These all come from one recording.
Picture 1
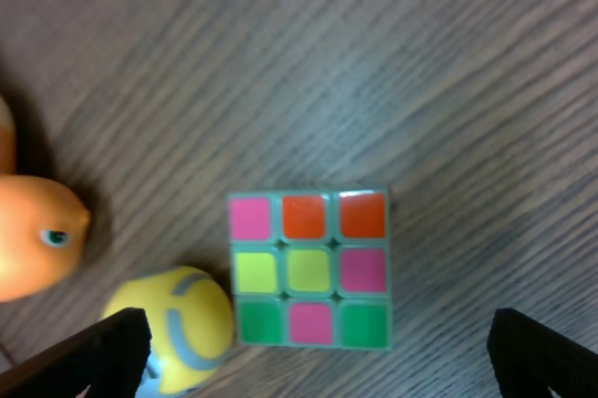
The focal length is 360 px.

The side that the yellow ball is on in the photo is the left.
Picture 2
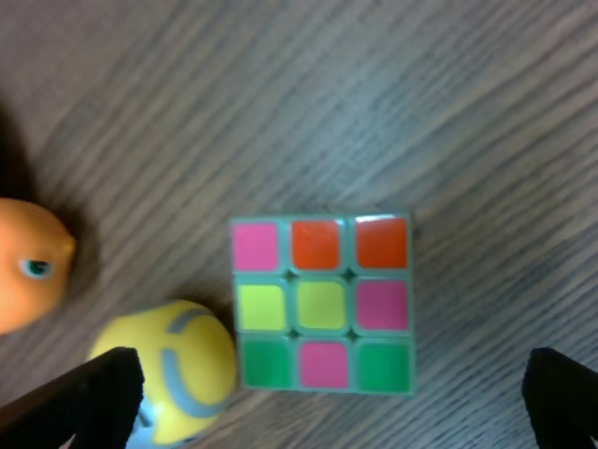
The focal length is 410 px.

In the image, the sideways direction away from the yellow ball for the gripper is right.
